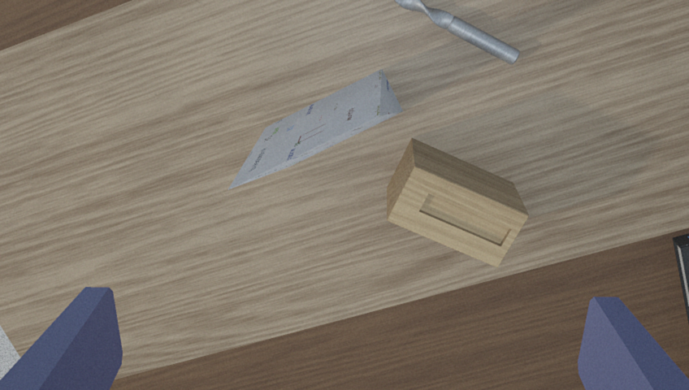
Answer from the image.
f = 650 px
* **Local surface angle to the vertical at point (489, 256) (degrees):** 90
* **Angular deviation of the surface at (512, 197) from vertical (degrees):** 0
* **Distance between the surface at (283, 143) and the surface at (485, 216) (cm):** 12.7
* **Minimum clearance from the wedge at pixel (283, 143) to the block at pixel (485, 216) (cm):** 1.8
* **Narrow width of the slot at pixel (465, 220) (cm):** 1.3
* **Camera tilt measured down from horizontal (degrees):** 67
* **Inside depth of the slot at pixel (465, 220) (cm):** 0.4
